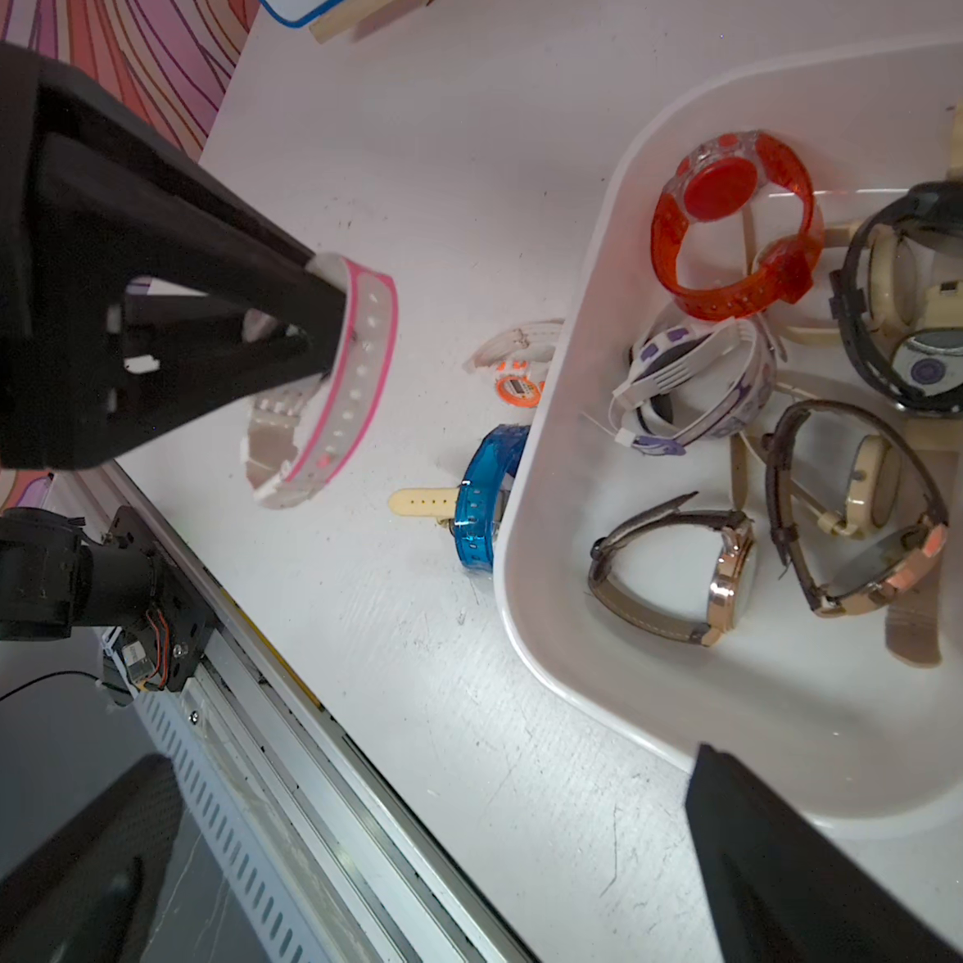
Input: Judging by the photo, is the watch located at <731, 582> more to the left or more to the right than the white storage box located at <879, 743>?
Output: Left.
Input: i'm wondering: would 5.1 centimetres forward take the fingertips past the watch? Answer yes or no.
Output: No.
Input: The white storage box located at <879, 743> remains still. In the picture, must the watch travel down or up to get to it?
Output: Down.
